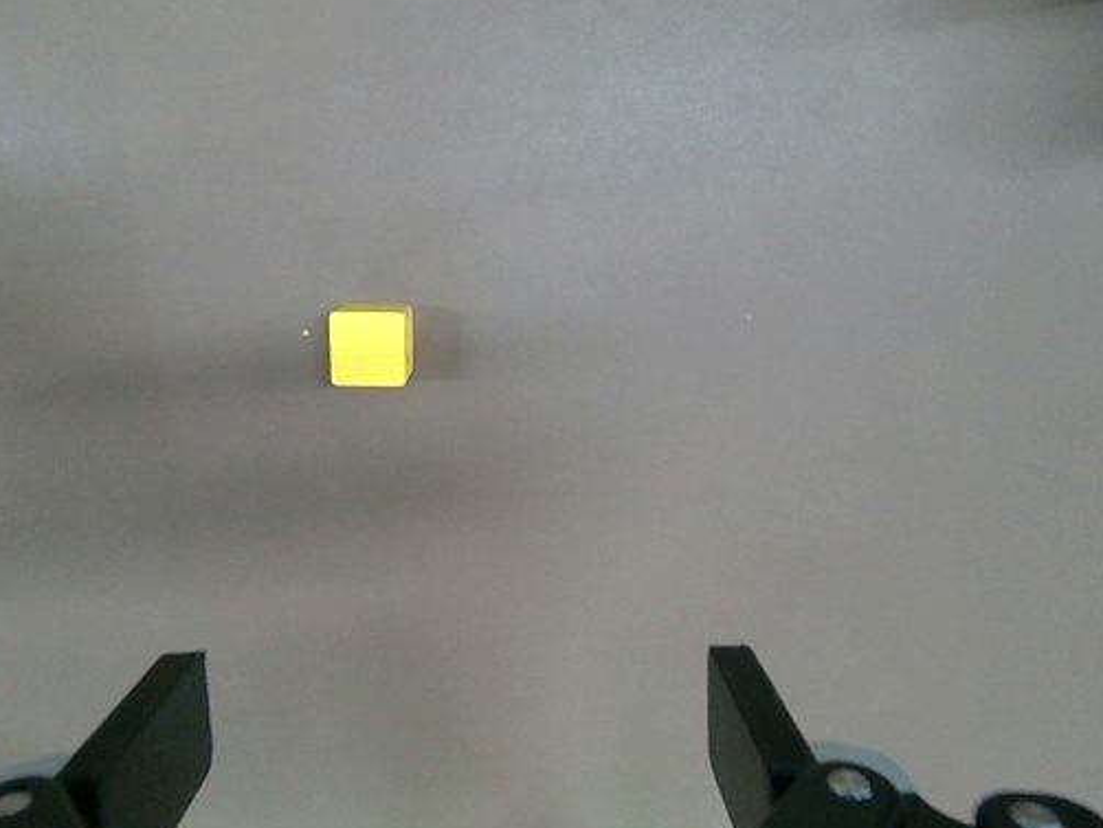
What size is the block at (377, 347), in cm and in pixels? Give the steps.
Physical span ~ 5.5 cm
Opposite edges: (328, 347), (414, 347)
Span in pixels = 414 - 328 = 86 px
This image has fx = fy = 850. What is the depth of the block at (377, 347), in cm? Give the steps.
Depth = focal length * physical span / span in pixels = 850 * 5.5 / 86 = 54.4 cm
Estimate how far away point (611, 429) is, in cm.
60.7
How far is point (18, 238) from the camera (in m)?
0.594
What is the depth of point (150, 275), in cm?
59.6
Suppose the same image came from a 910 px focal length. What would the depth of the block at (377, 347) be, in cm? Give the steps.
Depth = focal length * physical span / span in pixels = 910 * 5.5 / 86 = 58.2 cm
